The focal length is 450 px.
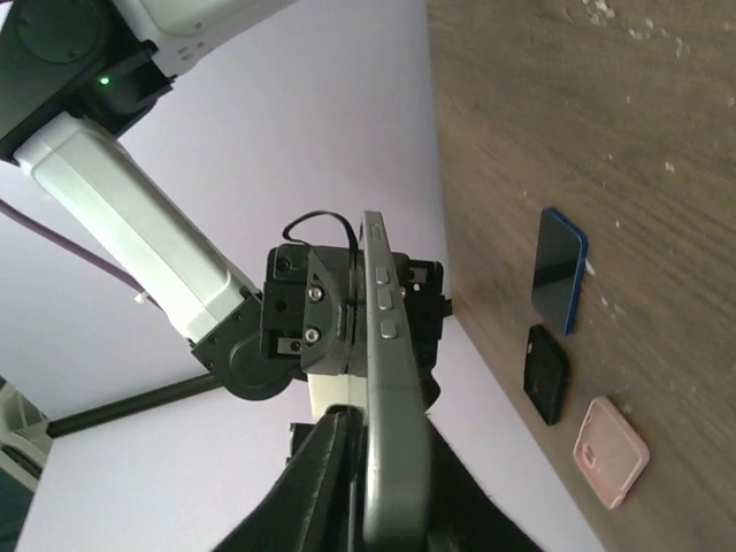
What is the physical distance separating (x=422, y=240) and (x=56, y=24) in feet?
2.466

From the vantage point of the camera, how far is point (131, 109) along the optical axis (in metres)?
0.352

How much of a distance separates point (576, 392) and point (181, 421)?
2.640 ft

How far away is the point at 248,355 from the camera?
0.983 feet

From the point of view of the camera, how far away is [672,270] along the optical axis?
0.340 metres

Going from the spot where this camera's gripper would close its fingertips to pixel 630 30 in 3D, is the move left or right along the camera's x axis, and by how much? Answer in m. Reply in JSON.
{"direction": "right", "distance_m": 0.181}

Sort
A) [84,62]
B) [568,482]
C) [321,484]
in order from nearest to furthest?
[321,484]
[84,62]
[568,482]

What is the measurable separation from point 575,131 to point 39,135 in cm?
42.2

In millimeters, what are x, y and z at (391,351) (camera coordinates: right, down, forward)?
(3, 13, 81)

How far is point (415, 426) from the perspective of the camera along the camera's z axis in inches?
2.58

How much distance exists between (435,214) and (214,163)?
0.434 m

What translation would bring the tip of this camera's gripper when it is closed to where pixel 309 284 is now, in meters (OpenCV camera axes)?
(-0.033, -0.032, 0.137)

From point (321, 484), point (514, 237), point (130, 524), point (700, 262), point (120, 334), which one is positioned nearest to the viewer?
point (321, 484)

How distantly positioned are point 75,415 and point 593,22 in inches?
45.89

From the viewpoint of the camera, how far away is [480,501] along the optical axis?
61 mm

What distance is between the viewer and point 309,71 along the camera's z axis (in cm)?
71.6

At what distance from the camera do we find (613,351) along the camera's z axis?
0.444 meters

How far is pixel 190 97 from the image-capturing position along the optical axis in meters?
0.694

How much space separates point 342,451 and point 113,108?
0.362m

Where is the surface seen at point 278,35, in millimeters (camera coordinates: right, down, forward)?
(-142, -370, 676)

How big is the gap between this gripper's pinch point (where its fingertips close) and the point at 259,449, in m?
0.869

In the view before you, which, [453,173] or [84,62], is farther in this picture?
[453,173]

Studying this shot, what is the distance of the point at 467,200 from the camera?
2.362ft

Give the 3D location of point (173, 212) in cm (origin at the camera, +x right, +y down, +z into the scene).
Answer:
(-14.4, -4.9, 32.4)

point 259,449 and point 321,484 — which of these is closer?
point 321,484

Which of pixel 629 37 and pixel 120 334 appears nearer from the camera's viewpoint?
pixel 629 37

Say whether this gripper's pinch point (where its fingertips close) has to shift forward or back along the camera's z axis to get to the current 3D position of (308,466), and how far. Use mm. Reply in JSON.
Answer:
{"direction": "back", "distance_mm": 23}
